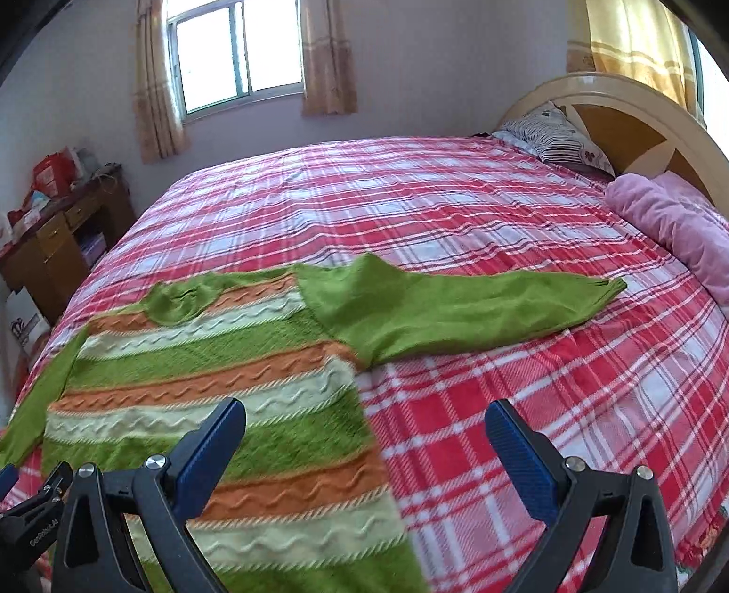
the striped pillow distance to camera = 97 cm
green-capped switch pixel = Not found
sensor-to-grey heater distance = Grey heater not visible
